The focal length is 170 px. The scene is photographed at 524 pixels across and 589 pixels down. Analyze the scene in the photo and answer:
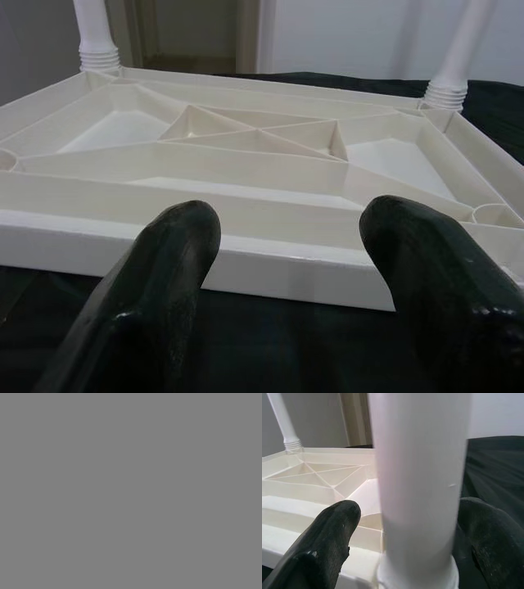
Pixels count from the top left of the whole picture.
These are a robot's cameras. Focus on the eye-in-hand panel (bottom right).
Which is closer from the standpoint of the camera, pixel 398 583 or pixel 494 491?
pixel 398 583

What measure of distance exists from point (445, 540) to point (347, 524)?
0.045 metres

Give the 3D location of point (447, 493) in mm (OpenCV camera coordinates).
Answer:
(19, 2, 58)

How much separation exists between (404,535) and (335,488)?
0.608ft

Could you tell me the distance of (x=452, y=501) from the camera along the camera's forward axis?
0.060m

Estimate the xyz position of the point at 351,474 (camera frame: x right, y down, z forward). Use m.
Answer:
(-0.068, -0.023, 0.274)

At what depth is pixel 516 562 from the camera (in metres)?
0.056

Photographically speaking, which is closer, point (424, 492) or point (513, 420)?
point (424, 492)

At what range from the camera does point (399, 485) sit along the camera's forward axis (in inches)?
2.45

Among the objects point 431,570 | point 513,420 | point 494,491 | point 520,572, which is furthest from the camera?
point 513,420

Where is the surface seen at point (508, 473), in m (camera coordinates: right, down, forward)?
(0.195, -0.026, 0.276)

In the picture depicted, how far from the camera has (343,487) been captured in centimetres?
24.9

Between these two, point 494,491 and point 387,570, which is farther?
point 494,491

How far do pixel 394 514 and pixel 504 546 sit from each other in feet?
0.141

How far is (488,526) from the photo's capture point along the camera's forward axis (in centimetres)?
6.9

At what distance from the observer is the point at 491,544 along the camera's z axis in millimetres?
67

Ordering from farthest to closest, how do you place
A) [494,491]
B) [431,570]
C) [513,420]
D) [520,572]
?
[513,420] → [494,491] → [431,570] → [520,572]

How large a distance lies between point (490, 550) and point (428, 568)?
2.8cm

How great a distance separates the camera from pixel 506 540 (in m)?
0.061

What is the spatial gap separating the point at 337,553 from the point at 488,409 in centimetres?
52.1

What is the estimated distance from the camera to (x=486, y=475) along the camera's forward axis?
0.279 m

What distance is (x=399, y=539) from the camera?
0.241 feet

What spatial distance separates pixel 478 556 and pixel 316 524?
70 mm
